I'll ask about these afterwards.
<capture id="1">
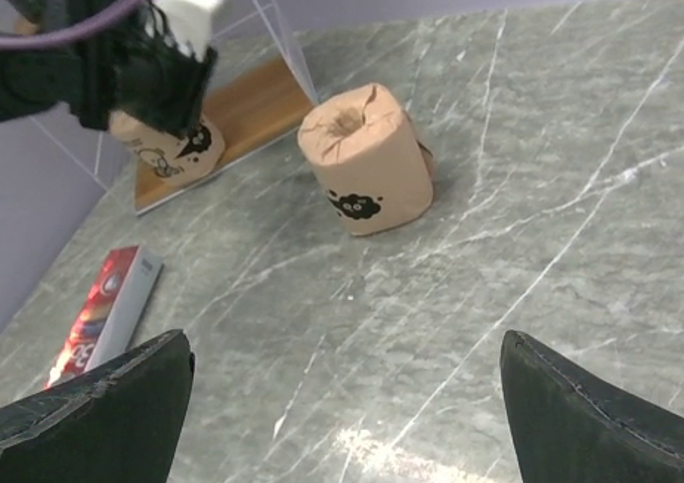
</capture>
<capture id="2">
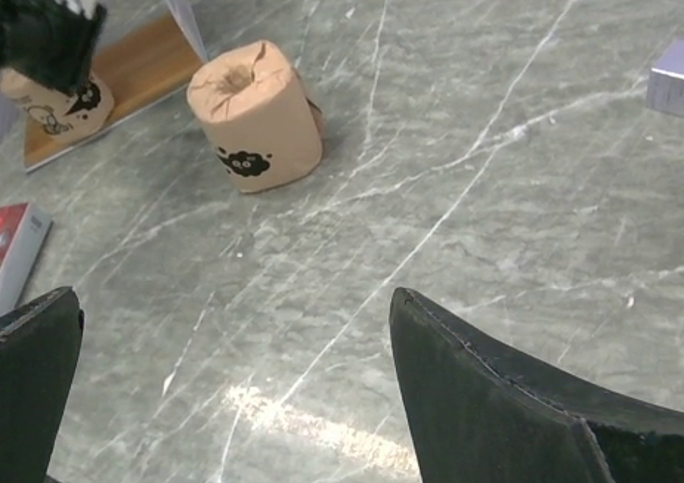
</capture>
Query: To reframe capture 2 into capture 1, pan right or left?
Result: Left.
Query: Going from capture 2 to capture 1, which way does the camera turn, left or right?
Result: Left.
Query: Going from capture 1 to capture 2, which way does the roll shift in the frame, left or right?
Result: Left.
